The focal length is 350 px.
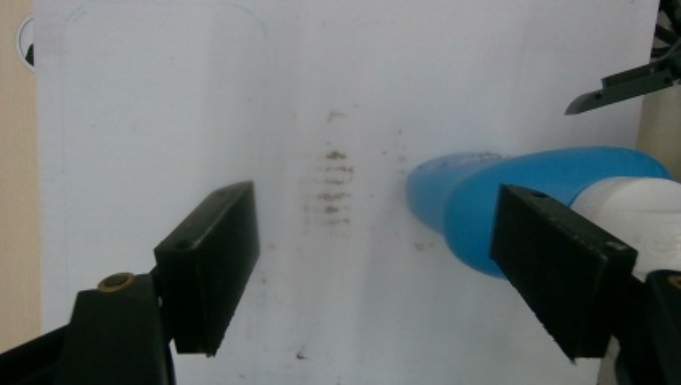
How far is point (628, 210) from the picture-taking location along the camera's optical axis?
9.6 cm

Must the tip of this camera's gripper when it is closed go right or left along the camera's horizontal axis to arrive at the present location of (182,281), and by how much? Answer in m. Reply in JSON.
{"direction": "left", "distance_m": 0.043}

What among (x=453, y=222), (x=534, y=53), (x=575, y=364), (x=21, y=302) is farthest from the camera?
(x=21, y=302)

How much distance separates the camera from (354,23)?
0.279m

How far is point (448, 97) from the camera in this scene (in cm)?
28.0

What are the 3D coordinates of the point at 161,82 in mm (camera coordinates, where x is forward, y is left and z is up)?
(293, 152, 93)

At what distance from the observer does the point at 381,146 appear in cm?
28.7

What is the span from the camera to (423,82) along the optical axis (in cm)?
28.0

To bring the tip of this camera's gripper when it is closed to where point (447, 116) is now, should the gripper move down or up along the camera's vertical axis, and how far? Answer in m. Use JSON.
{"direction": "up", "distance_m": 0.069}

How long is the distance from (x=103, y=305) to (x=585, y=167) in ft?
0.466

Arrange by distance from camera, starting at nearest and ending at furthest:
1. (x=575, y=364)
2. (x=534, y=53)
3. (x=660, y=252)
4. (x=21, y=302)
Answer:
(x=660, y=252) < (x=534, y=53) < (x=575, y=364) < (x=21, y=302)

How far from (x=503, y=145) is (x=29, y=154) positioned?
418 millimetres

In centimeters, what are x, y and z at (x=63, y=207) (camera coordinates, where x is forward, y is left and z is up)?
(30.9, 24.8, -1.3)

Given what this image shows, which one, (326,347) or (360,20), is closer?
(360,20)

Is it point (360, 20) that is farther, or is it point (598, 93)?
point (360, 20)

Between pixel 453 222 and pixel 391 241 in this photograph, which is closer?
pixel 453 222

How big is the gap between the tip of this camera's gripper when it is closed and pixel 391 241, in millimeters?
186

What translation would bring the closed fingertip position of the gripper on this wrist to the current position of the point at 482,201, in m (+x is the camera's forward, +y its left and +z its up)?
(0.019, -0.044, 0.004)

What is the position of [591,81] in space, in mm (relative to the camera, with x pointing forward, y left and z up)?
(272, -198, 88)

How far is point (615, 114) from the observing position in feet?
0.898

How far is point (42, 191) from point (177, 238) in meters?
0.327

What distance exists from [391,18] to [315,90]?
0.083 m

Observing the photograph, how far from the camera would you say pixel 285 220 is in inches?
11.71

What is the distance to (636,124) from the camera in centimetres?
27.4

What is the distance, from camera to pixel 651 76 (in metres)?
0.162

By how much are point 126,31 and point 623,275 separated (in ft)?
1.178

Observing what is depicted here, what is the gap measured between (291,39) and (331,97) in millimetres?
57
